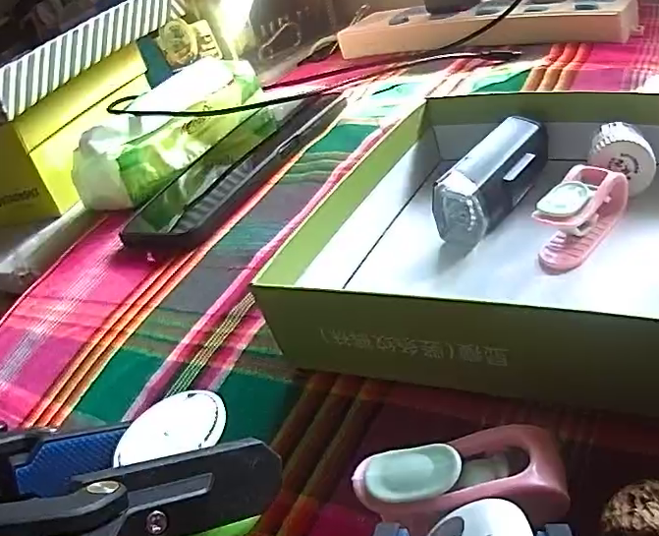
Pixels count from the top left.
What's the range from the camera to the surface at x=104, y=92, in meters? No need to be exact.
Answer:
0.49 m.
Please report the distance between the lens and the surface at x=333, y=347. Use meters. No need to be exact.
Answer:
0.18 m.
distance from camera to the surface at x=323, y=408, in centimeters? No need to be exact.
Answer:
19 cm.
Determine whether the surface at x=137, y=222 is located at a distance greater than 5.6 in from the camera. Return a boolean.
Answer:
True
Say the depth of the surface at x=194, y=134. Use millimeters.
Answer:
408 mm.
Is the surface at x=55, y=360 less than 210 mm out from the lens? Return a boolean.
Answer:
False
